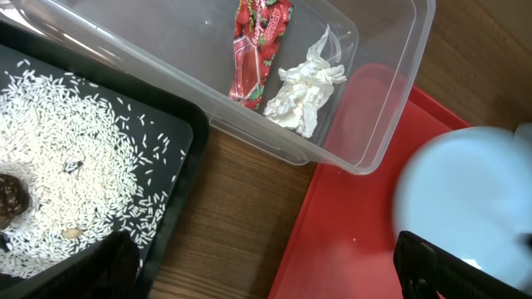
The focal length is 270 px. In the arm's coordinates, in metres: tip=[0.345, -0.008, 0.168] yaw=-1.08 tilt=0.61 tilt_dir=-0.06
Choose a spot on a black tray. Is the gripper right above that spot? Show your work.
Black tray: pixel (178, 117)
Spot straight below the gripper: (201, 193)
Offset right in the picture ~ -0.024 m
Offset up in the picture ~ 0.072 m
Picture right, in the arm's axes = (cos(yaw), sin(yaw)) = (cos(-1.08), sin(-1.08)) = (0.471, -0.882)
Picture up, in the arm's axes = (-sin(yaw), cos(yaw)) = (0.882, 0.471)
Move = offset right * picture right + offset up * picture up = -0.024 * (0.471, -0.882) + 0.072 * (0.882, 0.471) = (0.052, 0.055) m
Target = tip + move = (0.345, -0.008) + (0.052, 0.055) = (0.397, 0.047) m
Distance to move = sqrt(0.052**2 + 0.055**2) = 0.076 m
Lined up (within 0.02 m)? 0.076 >= 0.02, so no
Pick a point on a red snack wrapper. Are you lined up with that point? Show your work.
Red snack wrapper: pixel (263, 15)
Spot straight below the gripper: (201, 193)
Offset right in the picture ~ 0.054 m
Offset up in the picture ~ 0.180 m
Picture right, in the arm's axes = (cos(yaw), sin(yaw)) = (cos(-1.08), sin(-1.08)) = (0.471, -0.882)
Picture up, in the arm's axes = (-sin(yaw), cos(yaw)) = (0.882, 0.471)
Move = offset right * picture right + offset up * picture up = 0.054 * (0.471, -0.882) + 0.180 * (0.882, 0.471) = (0.184, 0.037) m
Target = tip + move = (0.345, -0.008) + (0.184, 0.037) = (0.529, 0.029) m
Distance to move = sqrt(0.184**2 + 0.037**2) = 0.188 m
Lined up (within 0.02 m)? 0.188 >= 0.02, so no
